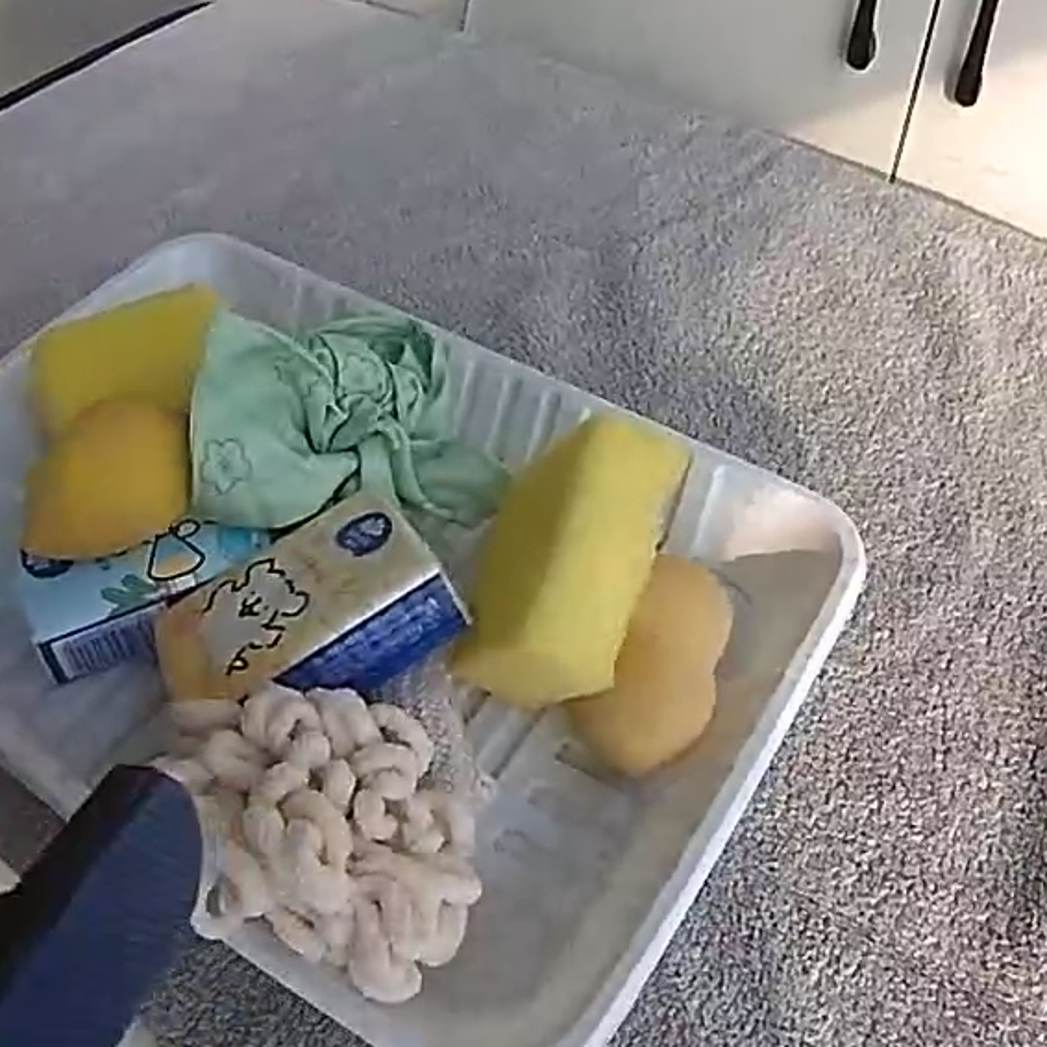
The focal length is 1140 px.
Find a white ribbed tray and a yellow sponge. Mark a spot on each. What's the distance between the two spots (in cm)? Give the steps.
White ribbed tray: pixel (591, 874), depth ≈ 26.7 cm
Yellow sponge: pixel (581, 522), depth ≈ 26.7 cm
Offset across the image ≈ 8.8 cm
Depth offset = 26.7 - 26.7 = 0.0 cm
Straight-line distance = √(offset across the image² + depth offset²) = √(8.8² + 0.0²) = 8.8 cm
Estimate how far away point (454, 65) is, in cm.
57.5
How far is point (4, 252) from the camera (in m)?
0.420
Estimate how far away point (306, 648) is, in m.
0.254
